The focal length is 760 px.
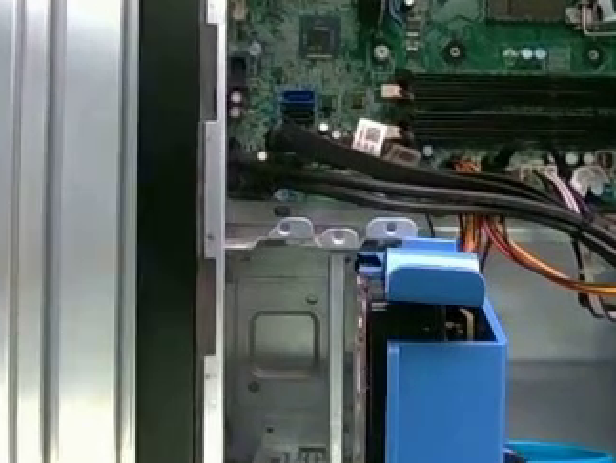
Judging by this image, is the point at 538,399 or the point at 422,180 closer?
the point at 422,180

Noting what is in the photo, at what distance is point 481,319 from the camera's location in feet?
0.44

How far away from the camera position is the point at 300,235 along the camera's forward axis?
257 mm

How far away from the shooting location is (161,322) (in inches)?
9.58

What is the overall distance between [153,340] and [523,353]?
0.792 feet

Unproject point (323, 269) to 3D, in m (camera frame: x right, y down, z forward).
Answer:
(0.009, 0.021, 0.413)

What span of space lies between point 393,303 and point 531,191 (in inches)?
8.93

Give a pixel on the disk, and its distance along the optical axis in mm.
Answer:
(439, 395), 124 mm

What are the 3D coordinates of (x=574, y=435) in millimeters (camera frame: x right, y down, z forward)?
(149, 114, 411)

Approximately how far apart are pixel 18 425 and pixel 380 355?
351 mm

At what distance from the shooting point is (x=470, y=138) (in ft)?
1.28

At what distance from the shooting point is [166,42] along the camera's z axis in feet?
0.80

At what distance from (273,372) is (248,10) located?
0.20 m

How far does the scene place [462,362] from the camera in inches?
4.90

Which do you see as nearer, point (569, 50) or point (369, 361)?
point (369, 361)

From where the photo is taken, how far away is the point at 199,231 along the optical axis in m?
0.24

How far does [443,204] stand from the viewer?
326 millimetres

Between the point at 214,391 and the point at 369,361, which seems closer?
the point at 369,361
